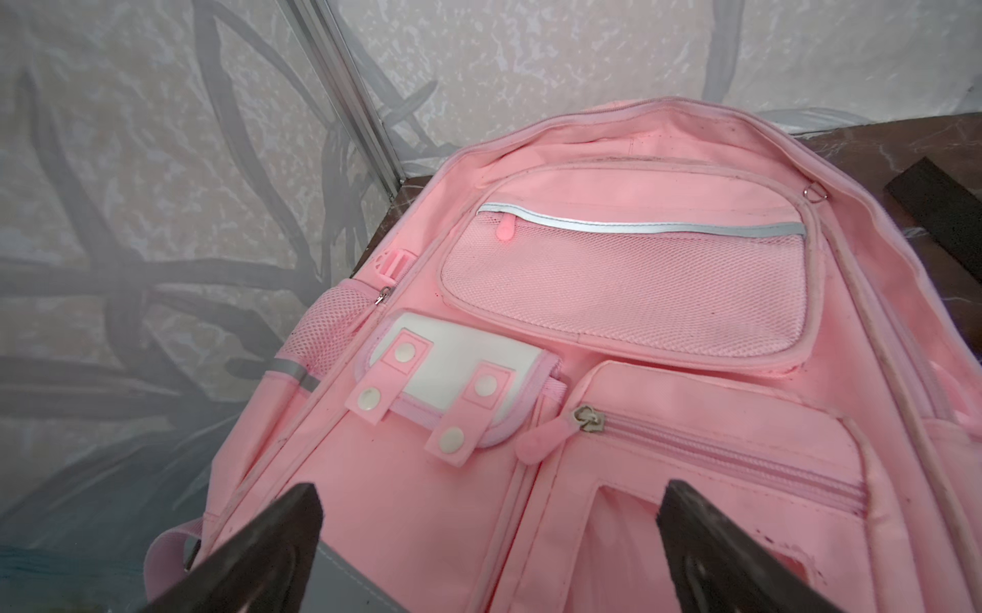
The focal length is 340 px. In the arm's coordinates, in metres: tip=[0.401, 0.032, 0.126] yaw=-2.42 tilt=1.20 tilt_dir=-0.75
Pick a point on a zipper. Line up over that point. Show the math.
Zipper: at (700, 452)
Where the gripper would land: (526, 538)
Error right in the image ≈ 0.074 m
Error up in the image ≈ 0.025 m
Image right, in the arm's axes = (cos(yaw), sin(yaw)) = (cos(-2.42), sin(-2.42)) = (-0.751, -0.661)
Image up, in the arm's axes = (-sin(yaw), cos(yaw)) = (0.661, -0.751)
Move = error right * image right + error up * image up = 0.074 * (-0.751, -0.661) + 0.025 * (0.661, -0.751) = (-0.039, -0.068) m
New position = tip + move = (0.401, 0.032) + (-0.039, -0.068) = (0.362, -0.036) m
Distance to move = sqrt((-0.039)^2 + (-0.068)^2) = 0.078 m
Lined up before moving (within 0.02 m)? 0.078 >= 0.02, so no
